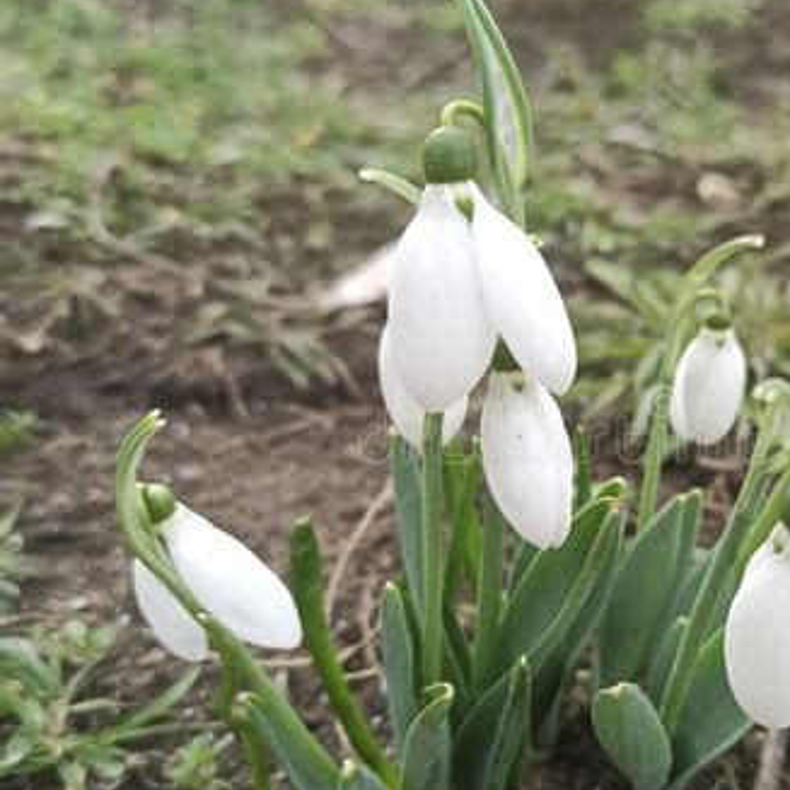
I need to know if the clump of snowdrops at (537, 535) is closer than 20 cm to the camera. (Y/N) N
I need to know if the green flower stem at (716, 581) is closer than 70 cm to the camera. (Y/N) Y
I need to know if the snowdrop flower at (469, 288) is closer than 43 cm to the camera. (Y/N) Y
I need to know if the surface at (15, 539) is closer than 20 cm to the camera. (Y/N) N
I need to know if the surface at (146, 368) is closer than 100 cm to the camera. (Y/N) Y
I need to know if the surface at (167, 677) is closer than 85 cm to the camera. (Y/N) Y
